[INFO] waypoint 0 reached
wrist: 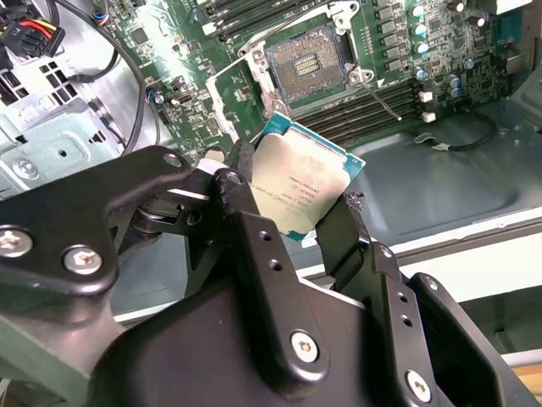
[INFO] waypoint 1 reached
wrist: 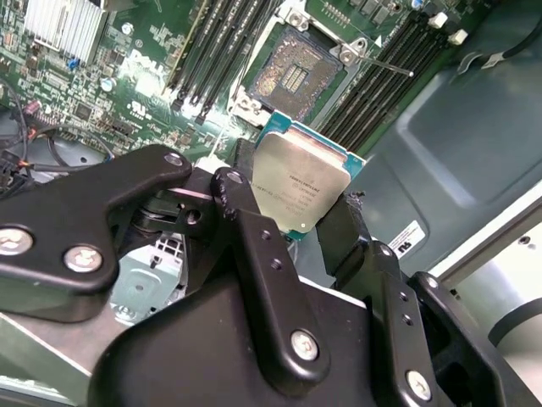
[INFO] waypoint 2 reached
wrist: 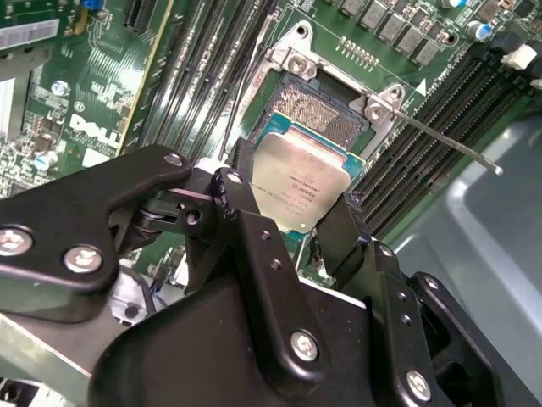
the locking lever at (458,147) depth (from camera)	125mm
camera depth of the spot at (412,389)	65mm
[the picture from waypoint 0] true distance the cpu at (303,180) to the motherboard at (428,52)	210mm
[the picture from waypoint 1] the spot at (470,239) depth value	158mm
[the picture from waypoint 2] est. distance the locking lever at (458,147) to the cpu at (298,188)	64mm
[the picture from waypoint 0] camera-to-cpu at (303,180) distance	147mm
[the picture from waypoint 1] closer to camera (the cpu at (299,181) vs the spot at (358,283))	The spot at (358,283)
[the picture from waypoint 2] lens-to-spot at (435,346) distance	99mm
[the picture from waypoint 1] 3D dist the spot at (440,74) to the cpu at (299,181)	187mm
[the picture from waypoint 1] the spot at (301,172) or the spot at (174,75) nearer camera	The spot at (301,172)
